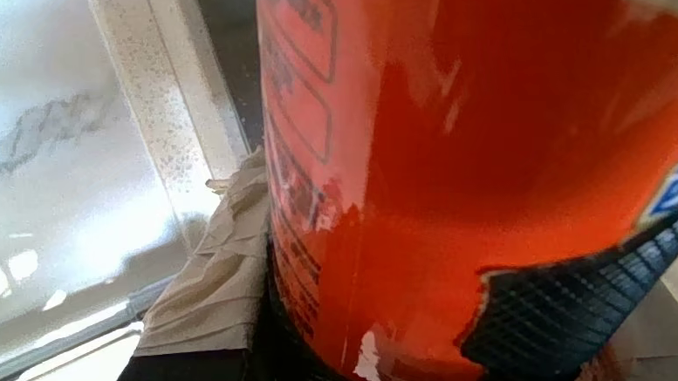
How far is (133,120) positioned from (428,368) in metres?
0.465

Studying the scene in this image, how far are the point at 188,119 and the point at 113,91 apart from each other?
6.5cm

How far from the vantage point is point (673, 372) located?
3.23 inches

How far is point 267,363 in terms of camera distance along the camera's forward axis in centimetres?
9.4

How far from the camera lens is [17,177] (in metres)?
0.463

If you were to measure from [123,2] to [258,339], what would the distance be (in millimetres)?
463

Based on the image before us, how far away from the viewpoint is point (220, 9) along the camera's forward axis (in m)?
0.423

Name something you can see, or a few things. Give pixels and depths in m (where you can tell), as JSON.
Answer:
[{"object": "worktop", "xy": [158, 71], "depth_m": 0.497}, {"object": "bottle", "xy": [491, 133]}]

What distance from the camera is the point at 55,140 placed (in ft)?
1.546

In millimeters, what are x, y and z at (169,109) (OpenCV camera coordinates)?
(-148, -71, 503)

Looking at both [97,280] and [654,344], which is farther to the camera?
[97,280]

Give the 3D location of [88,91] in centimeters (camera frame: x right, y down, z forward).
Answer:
(-20.8, -8.2, 47.8)

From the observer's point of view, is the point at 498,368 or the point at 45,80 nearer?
the point at 498,368

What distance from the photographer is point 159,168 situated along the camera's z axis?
50.4cm

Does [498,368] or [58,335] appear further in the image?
[58,335]

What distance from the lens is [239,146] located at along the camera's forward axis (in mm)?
440

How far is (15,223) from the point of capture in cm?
46.5
